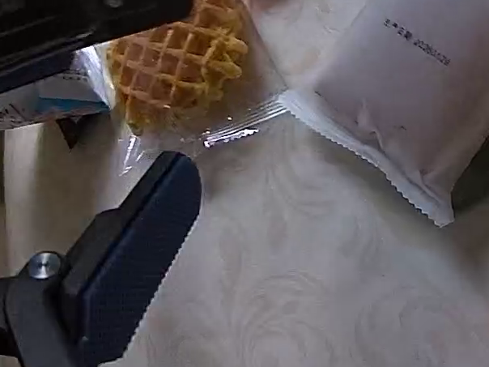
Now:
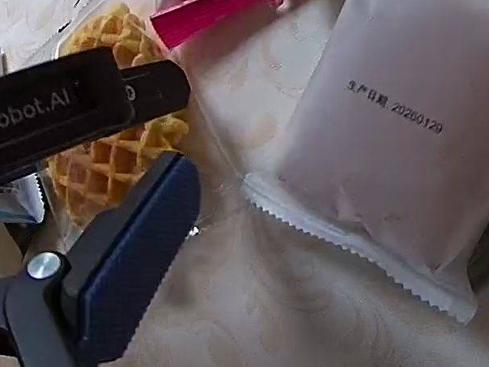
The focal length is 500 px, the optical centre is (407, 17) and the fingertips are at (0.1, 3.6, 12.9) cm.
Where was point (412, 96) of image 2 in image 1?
[430, 35]
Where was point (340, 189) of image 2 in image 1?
[363, 103]
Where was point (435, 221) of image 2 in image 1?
[431, 137]
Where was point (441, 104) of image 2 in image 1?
[451, 45]
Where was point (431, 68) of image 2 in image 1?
[449, 17]
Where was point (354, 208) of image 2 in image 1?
[371, 120]
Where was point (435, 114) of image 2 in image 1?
[446, 50]
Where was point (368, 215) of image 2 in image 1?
[381, 126]
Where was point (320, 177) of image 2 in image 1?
[348, 94]
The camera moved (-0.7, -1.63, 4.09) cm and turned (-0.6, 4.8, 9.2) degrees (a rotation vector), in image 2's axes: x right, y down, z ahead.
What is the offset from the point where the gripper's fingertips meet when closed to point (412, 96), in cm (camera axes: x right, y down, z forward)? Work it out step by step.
Same point in image 1: (430, 35)
Lens distortion: small
Corrected for the turn = (430, 35) rotated by (0.6, -4.8, -9.2) degrees = (390, 29)
Disparity in y = 29 - 96 = -67 px
Pixels from centre = 29 - 17 = 12 px
Depth = (focal length * move down - pixels from centre * move ahead) / disparity = (500 * (-1.63) - 12 * 4.09) / (-67) = (-815 - 49.08) / (-67) = -864.08 / (-67) = 12.9 cm
Right of the camera = (x - centre x) * depth / focal length = (412 - 407) * 12.9 / 500 = 0.1 cm
Down from the camera = (y - centre y) * depth / focal length = (96 - 17) * 12.9 / 500 = 2.0 cm
Offset = (right, down, depth) - fingertips = (0.1, 2.0, 12.9) - (0.1, 3.6, 12.9) = (0.0, -1.6, 0.0) cm
Between the fingers? maybe
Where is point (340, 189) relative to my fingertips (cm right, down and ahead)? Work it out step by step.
Same point in image 1: (363, 103)
Lens distortion: too large to triangulate
Estimated depth: about 13.3 cm
Right of the camera: about -1.9 cm
Down from the camera: about 4.8 cm
Offset = (right, down, depth) - fingertips = (-1.9, 4.8, 13.3) - (0.1, 3.6, 12.9) = (-2.0, 1.2, 0.4) cm
Between the fingers? maybe
